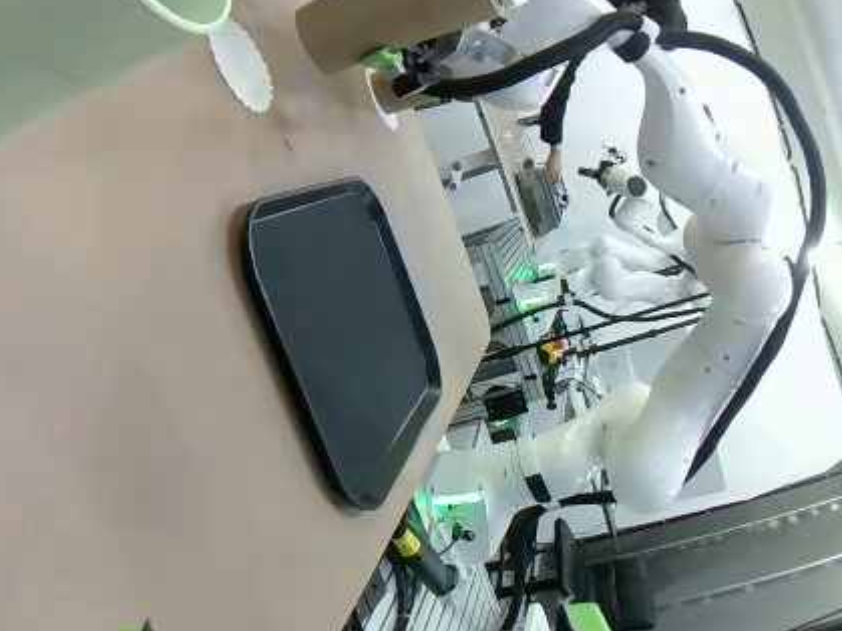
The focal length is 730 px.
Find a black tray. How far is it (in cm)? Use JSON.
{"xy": [328, 284], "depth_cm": 69.6}
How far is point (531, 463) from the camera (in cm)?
98.1
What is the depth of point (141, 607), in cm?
33.4
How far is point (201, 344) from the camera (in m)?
0.458
